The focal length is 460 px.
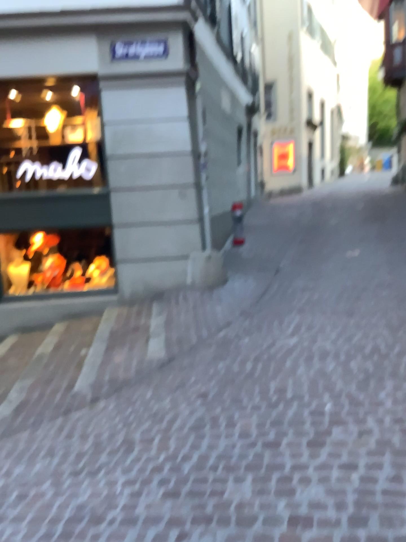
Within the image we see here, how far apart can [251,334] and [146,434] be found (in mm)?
1807

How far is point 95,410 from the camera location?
135 inches

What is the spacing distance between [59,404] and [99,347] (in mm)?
1108

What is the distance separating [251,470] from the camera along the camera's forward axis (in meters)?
2.30

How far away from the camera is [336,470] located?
7.18 ft

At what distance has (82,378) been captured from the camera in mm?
4086

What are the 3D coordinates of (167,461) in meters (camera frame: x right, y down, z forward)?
(-0.19, 1.09, 2.53)

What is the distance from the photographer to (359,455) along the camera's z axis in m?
2.28

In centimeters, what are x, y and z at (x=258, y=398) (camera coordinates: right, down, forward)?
(38, 91, 312)

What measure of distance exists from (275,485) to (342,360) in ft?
5.22

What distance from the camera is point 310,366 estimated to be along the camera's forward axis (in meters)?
3.51

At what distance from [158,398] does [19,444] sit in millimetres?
1004

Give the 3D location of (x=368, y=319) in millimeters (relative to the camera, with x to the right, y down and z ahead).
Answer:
(1566, 515, 4301)

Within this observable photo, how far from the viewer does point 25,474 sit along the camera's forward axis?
268 centimetres

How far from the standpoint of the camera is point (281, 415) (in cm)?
282

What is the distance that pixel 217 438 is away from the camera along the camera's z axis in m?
2.67
